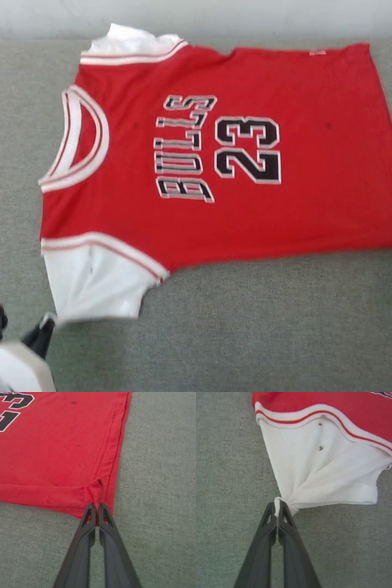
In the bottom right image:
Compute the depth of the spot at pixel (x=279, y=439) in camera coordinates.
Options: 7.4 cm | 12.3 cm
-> 12.3 cm
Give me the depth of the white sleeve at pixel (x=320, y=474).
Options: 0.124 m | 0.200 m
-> 0.124 m
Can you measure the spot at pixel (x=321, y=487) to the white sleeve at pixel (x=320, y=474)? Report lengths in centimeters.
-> 1.2 cm.
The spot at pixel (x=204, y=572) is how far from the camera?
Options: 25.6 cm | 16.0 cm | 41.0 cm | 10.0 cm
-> 10.0 cm
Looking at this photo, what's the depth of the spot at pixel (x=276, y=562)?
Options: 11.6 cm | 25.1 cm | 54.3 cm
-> 11.6 cm
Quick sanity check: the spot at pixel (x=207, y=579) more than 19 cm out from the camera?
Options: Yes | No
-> No
